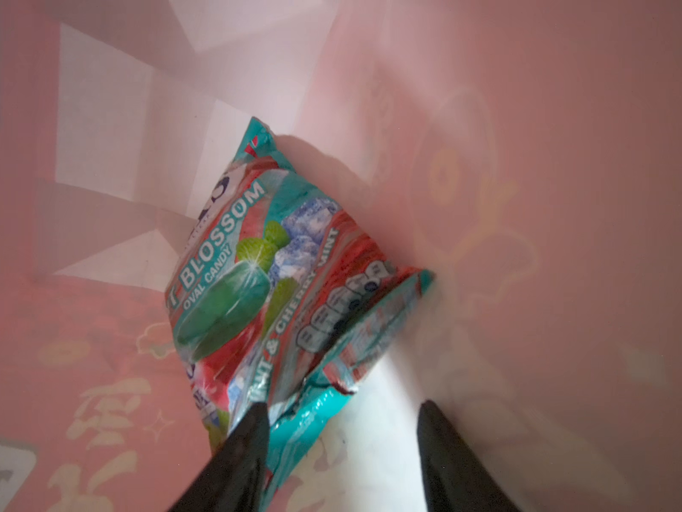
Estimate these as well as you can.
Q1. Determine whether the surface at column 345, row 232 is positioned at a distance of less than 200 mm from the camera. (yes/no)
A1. yes

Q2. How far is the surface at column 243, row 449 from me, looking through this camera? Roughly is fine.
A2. ~74 mm

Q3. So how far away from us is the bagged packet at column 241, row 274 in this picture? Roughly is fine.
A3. ~146 mm

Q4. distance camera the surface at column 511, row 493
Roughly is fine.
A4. ~71 mm

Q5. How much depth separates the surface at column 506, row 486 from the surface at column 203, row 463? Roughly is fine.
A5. ~100 mm

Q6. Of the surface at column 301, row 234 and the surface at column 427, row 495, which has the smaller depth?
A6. the surface at column 427, row 495

